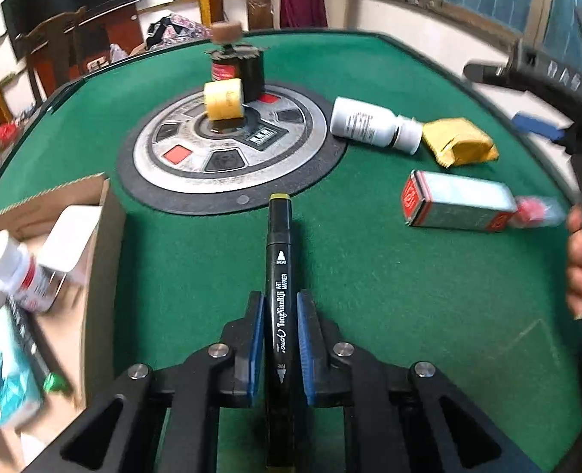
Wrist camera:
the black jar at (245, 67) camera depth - 8.9in
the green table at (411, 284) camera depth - 5.8in
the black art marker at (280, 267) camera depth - 4.8in
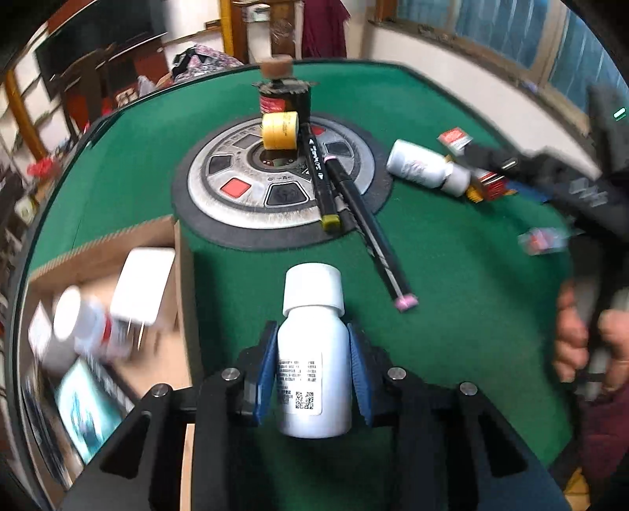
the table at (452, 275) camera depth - 7.1in
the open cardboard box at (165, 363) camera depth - 5.2in
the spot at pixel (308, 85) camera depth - 9.0in
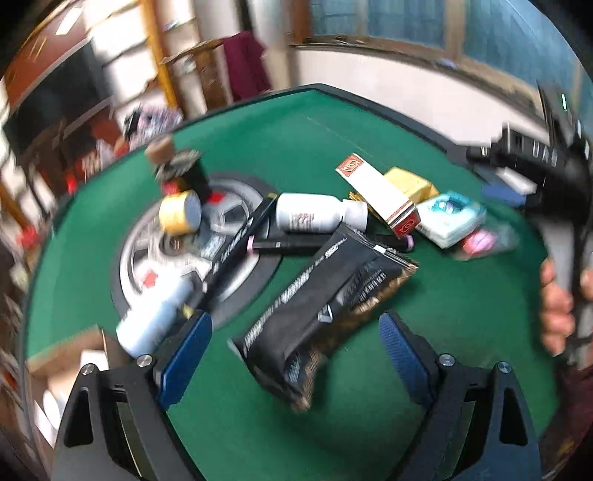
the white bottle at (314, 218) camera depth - 7.7in
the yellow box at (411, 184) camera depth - 8.1in
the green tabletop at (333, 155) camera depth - 11.9in
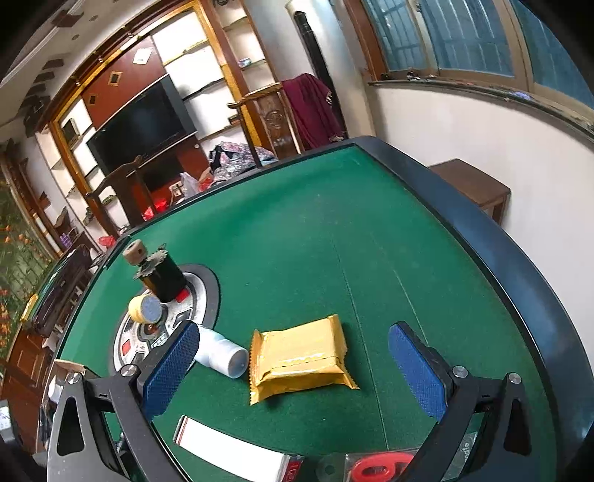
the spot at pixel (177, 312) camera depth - 10.6in
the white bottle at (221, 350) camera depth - 6.8in
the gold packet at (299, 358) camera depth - 5.9in
